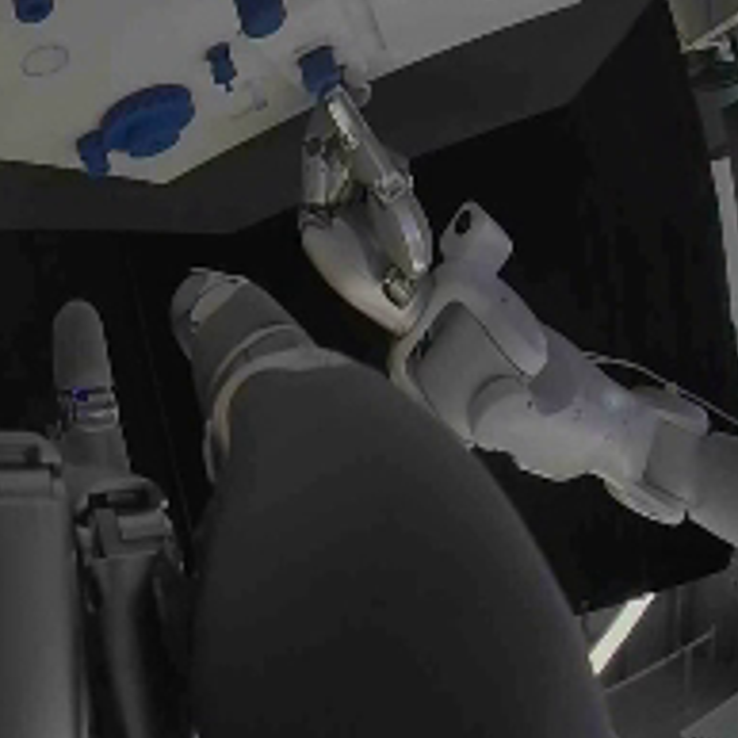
[request] Which is the more faraway one, the spot at pixel [227, 59] or the spot at pixel [66, 59]?
A) the spot at pixel [227, 59] B) the spot at pixel [66, 59]
[reply] A)
[request] Which is the more faraway one, the spot at pixel [564, 564] or the spot at pixel [242, 151]?
A) the spot at pixel [242, 151] B) the spot at pixel [564, 564]
[reply] B)
[request] Which is the more faraway one, the spot at pixel [128, 97] or the spot at pixel [583, 521]?
A) the spot at pixel [128, 97] B) the spot at pixel [583, 521]
[reply] B)
[request] What's the depth to the spot at pixel [518, 78]?
A) 12.3 centimetres B) 55.1 centimetres C) 26.1 centimetres
[reply] B)
